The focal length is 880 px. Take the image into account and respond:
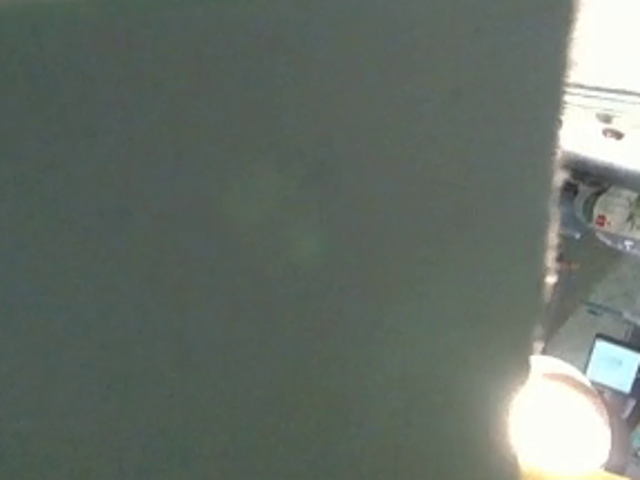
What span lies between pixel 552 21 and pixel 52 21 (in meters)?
0.03

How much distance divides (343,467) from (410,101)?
2.2cm

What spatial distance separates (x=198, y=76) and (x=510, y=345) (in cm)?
2.5

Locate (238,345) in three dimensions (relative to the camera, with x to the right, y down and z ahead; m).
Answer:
(-0.005, 0.006, 0.050)

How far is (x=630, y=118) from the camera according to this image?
39.9 cm

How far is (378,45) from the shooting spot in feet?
0.15

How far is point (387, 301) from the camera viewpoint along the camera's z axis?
5.1 centimetres

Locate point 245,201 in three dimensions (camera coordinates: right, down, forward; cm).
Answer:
(-0.4, -0.2, 4.7)

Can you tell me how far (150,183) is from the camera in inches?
1.76

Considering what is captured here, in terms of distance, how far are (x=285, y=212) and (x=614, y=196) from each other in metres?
0.88

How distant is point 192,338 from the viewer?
0.159ft

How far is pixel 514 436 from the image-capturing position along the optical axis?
57 mm

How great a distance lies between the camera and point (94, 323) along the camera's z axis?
47 mm

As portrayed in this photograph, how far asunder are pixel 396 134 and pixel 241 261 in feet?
0.04

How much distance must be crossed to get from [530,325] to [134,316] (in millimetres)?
23

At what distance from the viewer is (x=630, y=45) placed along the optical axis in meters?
0.24

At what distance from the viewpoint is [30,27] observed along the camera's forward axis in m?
0.04

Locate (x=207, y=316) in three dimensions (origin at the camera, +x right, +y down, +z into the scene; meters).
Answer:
(-0.006, 0.004, 0.048)
